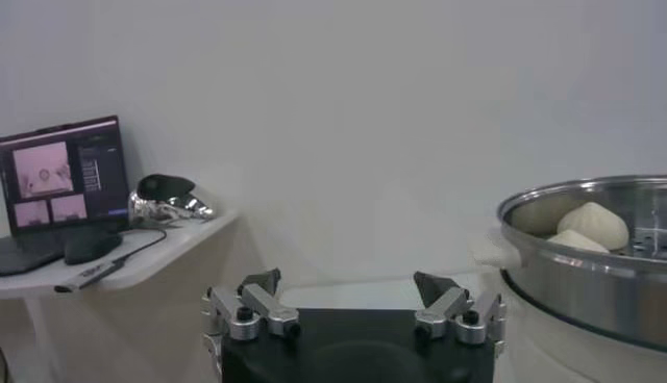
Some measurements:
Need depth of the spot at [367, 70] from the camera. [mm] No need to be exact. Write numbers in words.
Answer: Six hundred ninety-nine millimetres
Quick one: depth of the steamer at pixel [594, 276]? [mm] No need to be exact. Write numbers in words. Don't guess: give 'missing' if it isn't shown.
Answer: Two hundred eighty-two millimetres
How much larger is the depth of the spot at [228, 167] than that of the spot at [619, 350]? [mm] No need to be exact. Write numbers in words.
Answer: Five hundred two millimetres
